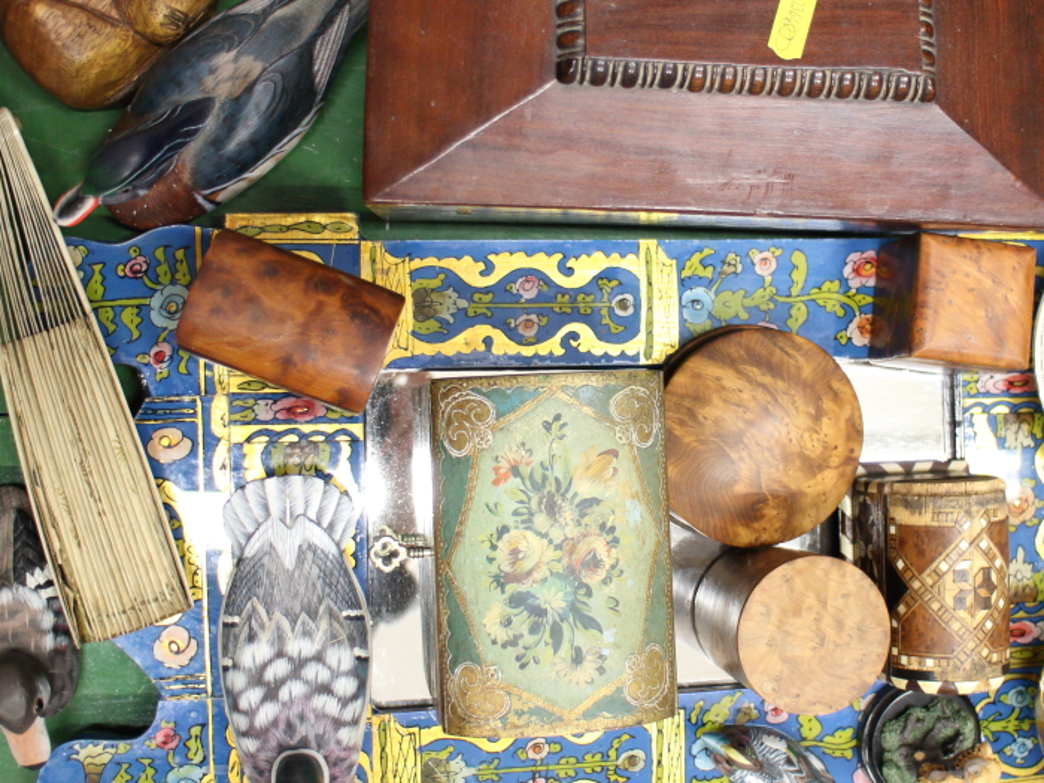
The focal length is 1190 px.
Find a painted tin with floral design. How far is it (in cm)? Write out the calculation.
Pixel: (552, 554)
Edge pixels: (549, 375), (555, 733)
Apparent size = √((555 - 549)² + (733 - 375)²) = 358 px
Actual size ≈ 12.4 cm
Depth = focal length × actual size / apparent size = 1190 × 12.4 / 358 = 41.2 cm
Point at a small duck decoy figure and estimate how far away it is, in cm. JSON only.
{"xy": [228, 100], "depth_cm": 43.4}
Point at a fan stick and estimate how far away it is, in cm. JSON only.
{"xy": [66, 404], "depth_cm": 44.6}
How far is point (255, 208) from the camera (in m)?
0.480
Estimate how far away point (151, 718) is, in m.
0.468
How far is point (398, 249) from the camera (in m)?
0.470
